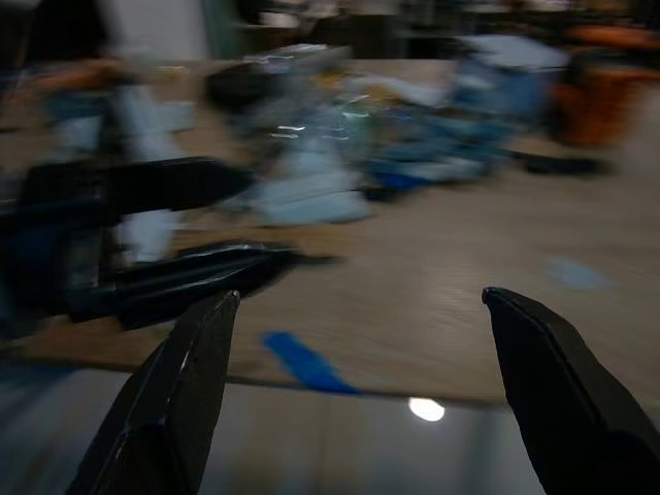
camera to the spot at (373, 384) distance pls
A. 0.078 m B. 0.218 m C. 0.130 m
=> B.
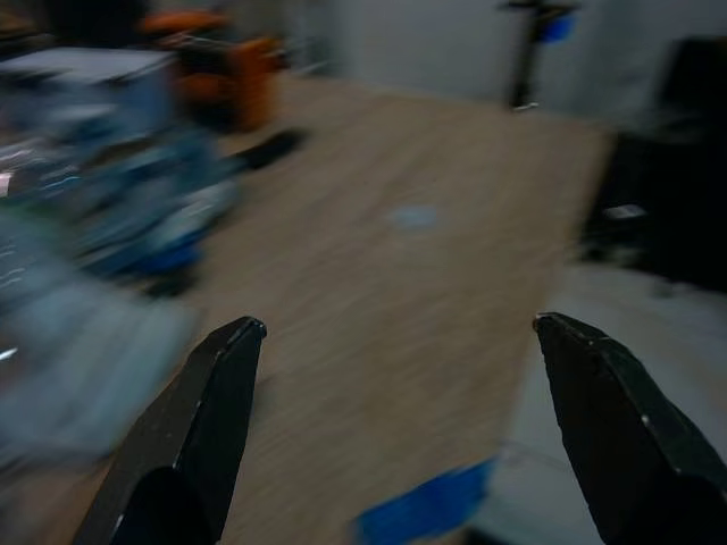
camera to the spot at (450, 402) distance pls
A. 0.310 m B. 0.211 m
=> B.
